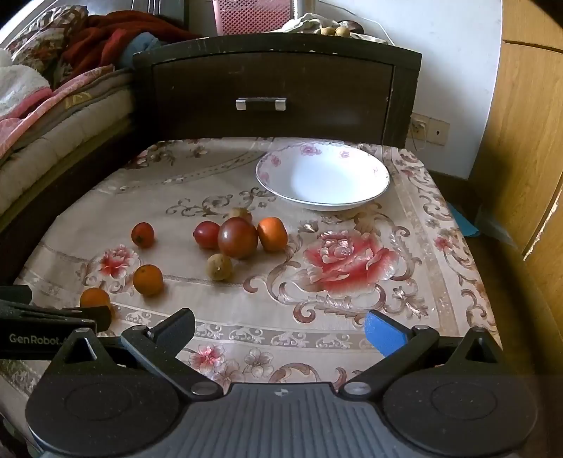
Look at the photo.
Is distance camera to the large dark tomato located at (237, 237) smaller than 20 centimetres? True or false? False
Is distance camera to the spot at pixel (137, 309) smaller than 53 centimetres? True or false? True
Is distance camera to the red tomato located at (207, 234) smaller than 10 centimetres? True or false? False
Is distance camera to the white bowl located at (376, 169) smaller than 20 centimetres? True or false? False
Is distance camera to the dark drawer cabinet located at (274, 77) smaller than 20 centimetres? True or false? False
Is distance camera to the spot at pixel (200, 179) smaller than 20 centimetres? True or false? False
